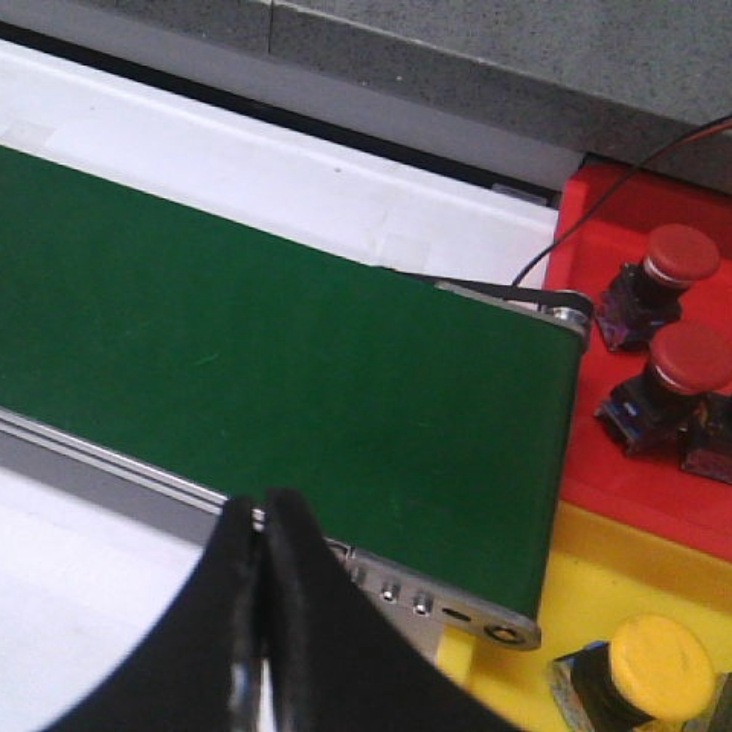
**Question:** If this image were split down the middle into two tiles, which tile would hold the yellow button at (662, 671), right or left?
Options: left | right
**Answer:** right

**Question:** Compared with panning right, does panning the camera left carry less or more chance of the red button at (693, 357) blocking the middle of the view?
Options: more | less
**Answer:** less

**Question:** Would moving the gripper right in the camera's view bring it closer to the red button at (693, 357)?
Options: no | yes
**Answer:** yes

